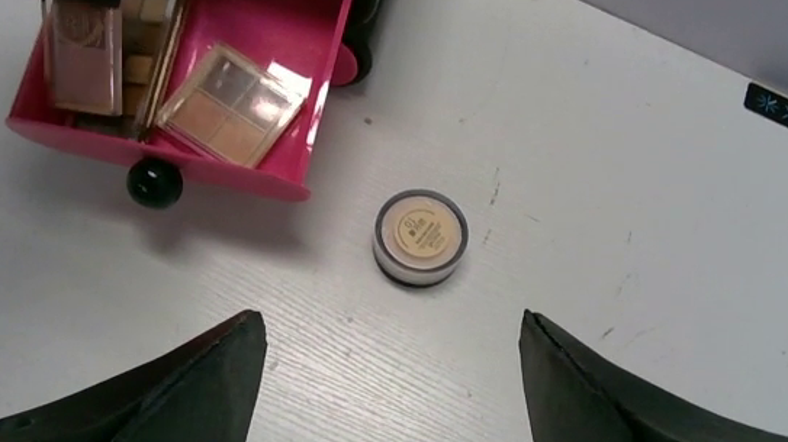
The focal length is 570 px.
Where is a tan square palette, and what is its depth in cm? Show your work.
Pixel: (230, 109)
Endpoints: (186, 80), (275, 141)
Span in pixels = sqrt((275 - 186)^2 + (141 - 80)^2) = 108 px
True span: about 6.8 cm
Distance from the camera = focal length * true span / span in pixels = 570 * 6.8 / 108 = 35.9 cm
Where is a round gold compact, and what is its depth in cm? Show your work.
Pixel: (420, 235)
Endpoints: (420, 190), (420, 286)
Span in pixels = 286 - 190 = 96 px
True span: about 6.6 cm
Distance from the camera = focal length * true span / span in pixels = 570 * 6.6 / 96 = 39.2 cm
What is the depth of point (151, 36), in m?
0.35
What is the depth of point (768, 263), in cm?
43.3
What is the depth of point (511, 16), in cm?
49.7
